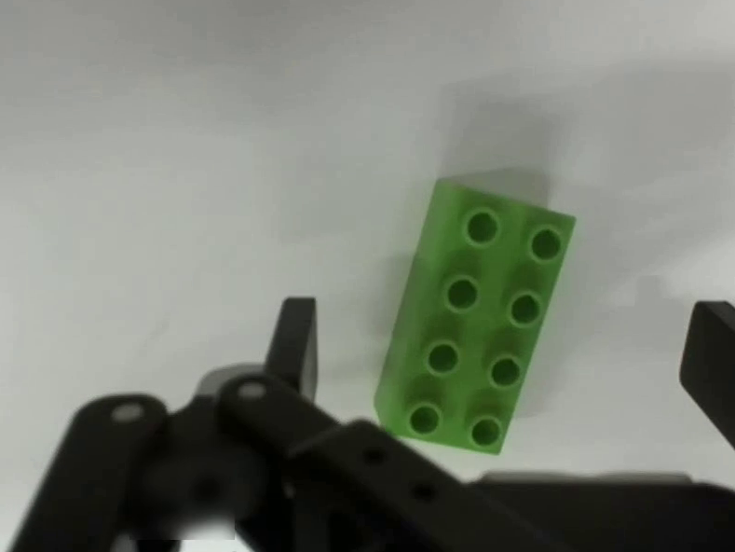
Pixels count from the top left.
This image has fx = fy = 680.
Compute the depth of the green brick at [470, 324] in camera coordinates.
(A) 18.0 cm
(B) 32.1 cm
A
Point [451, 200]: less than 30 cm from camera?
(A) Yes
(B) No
A
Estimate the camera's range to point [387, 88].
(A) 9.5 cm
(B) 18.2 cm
B
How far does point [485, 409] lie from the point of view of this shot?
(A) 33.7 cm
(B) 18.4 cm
B
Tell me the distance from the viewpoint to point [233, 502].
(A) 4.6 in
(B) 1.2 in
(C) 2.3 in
A
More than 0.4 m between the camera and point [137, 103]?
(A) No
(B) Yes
A
